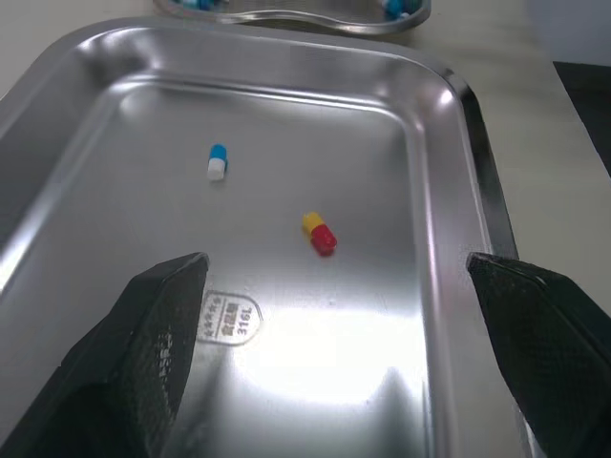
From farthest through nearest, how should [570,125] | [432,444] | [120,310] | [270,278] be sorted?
[570,125] > [270,278] > [432,444] > [120,310]

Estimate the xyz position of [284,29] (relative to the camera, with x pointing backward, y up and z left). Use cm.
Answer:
(-21.5, 11.6, 1.4)

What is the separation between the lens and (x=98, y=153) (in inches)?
7.06

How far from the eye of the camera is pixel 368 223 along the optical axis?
16.6 cm

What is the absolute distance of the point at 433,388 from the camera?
12.7 cm

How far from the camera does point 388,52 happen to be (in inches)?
7.69

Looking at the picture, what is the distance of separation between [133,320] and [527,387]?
0.077 m

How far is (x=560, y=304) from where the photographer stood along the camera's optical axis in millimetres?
67

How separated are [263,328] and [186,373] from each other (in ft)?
0.180

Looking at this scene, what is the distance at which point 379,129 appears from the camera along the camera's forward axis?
0.200 metres

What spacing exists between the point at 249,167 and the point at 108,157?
6.8 cm

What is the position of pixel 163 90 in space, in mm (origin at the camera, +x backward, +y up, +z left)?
(-205, 77, 80)

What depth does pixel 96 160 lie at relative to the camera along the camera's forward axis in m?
0.177

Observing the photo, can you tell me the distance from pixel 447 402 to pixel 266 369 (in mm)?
62

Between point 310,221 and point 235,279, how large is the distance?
3.9cm

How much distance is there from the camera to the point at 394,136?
19.8 centimetres

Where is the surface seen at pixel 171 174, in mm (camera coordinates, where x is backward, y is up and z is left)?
(-176, 26, 64)

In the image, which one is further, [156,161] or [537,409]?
[156,161]

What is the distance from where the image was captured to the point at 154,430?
0.208 feet

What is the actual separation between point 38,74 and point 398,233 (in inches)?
6.95

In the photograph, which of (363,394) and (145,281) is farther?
(363,394)

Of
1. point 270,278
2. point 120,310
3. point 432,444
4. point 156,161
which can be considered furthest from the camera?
point 156,161
